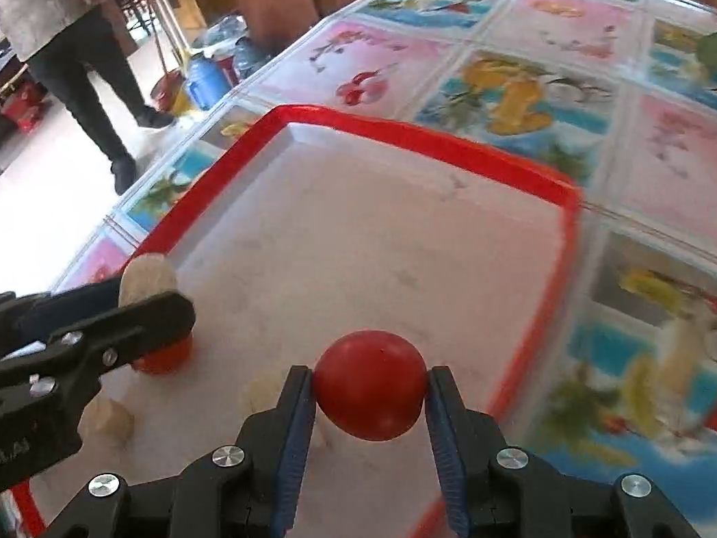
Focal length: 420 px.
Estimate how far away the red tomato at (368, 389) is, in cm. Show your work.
Actual size ≈ 3.0 cm
Edge pixels: (353, 435), (387, 332)
Apparent size = √((387 - 353)² + (435 - 332)²) = 108 px
Depth = focal length × actual size / apparent size = 420 × 3.0 / 108 = 11.7 cm
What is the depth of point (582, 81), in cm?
26.4
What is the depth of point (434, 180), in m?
0.23
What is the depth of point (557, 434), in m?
0.15
